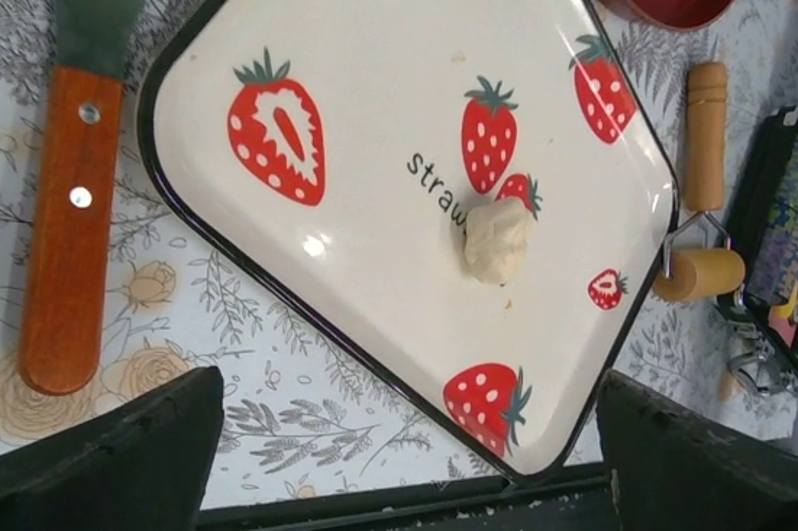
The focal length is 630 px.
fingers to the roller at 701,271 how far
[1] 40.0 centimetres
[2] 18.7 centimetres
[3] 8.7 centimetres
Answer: 1
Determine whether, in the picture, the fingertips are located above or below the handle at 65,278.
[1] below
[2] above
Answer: 1
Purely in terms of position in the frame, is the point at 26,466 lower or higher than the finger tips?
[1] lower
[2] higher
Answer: 1
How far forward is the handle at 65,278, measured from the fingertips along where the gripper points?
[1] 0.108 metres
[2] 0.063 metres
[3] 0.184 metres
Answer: 2
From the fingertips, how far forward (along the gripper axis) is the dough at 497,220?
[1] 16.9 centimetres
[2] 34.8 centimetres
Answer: 1
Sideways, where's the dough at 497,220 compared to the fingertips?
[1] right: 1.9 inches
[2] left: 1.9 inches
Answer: 1
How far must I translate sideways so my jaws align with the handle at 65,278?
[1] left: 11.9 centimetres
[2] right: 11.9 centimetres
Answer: 1
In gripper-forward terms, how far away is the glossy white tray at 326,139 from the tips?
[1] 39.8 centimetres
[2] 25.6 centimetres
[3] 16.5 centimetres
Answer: 3
